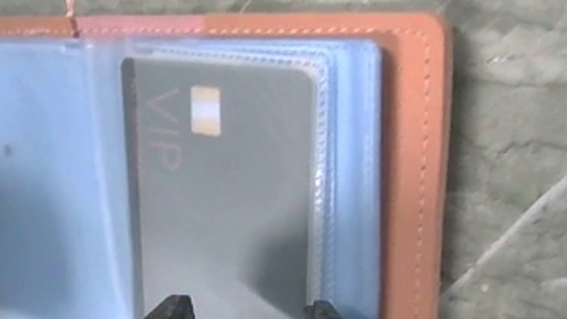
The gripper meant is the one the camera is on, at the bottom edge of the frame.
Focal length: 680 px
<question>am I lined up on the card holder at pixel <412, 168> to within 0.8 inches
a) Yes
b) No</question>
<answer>b</answer>
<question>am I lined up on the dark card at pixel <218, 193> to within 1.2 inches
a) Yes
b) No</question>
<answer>a</answer>
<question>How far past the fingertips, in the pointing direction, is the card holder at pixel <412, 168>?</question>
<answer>0.016 meters</answer>
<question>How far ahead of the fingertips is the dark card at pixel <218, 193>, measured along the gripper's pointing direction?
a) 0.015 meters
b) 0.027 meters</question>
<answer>b</answer>
